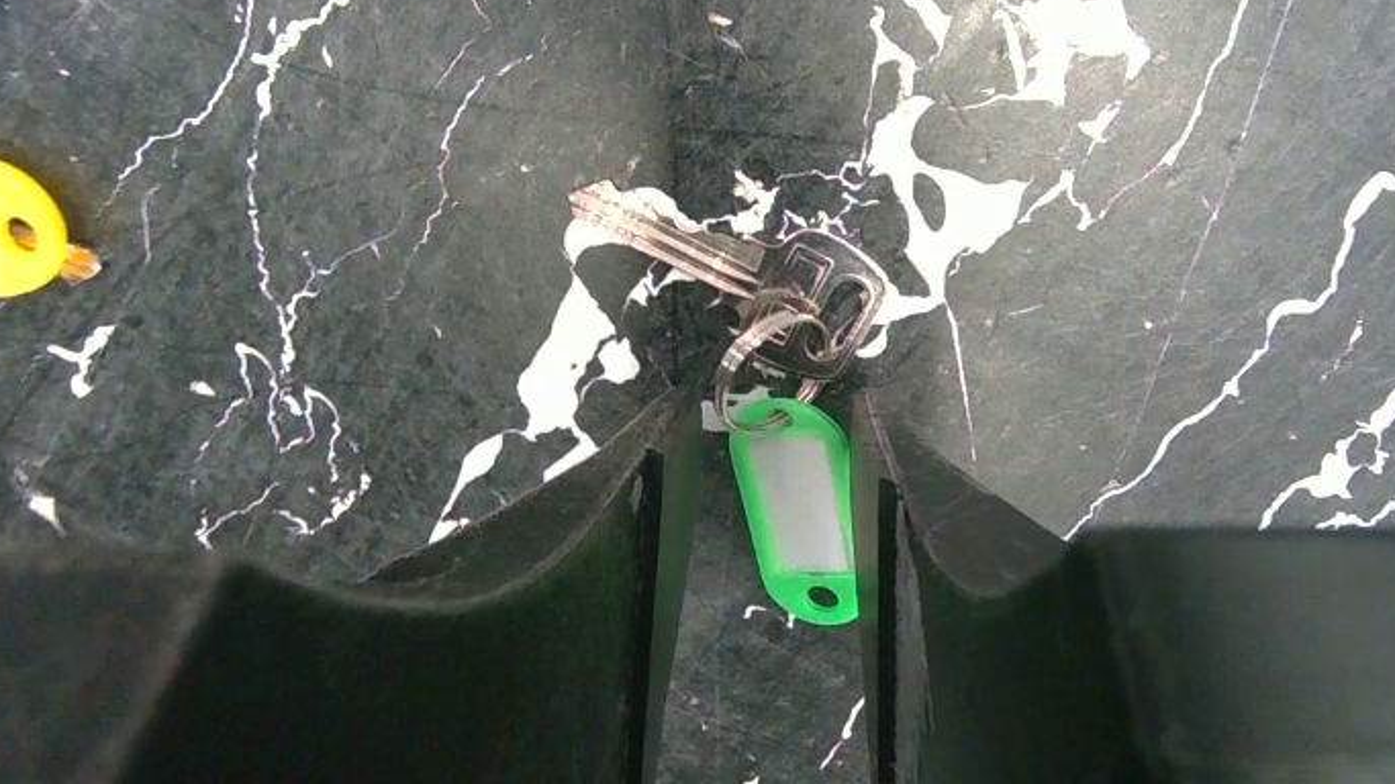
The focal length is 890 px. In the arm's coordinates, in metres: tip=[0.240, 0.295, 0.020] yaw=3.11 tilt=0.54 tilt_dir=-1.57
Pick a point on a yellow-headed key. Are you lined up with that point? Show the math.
Yellow-headed key: at (11, 252)
Going straight down, the gripper lands at: (771, 394)
Gap right in the picture ≈ -0.119 m
Gap up in the picture ≈ 0.027 m
Picture right, in the arm's axes = (cos(yaw), sin(yaw)) = (cos(3.11), sin(3.11)) = (-1.000, 0.032)
Picture up, in the arm's axes = (-sin(yaw), cos(yaw)) = (-0.032, -1.000)
Move = gap right × picture right + gap up × picture up = -0.119 × (-1.000, 0.032) + 0.027 × (-0.032, -1.000) = (0.118, -0.031) m
Target = tip + move = (0.240, 0.295) + (0.118, -0.031) = (0.358, 0.264) m
Distance to move = √(0.118² + (-0.031)²) = 0.122 m
Lined up (within 0.02 m)? 0.122 ≥ 0.02, so no
